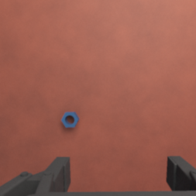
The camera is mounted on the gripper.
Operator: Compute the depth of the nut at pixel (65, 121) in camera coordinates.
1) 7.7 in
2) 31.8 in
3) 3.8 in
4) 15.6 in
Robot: 4
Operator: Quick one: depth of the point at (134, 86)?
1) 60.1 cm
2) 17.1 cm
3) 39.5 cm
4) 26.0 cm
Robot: 3
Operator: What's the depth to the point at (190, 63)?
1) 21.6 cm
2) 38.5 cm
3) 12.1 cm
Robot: 2
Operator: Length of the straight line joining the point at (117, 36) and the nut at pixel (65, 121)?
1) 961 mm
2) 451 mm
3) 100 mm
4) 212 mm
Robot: 4
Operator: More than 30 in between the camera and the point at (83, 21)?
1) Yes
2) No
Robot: 2
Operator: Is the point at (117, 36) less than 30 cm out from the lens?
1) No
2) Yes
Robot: 1
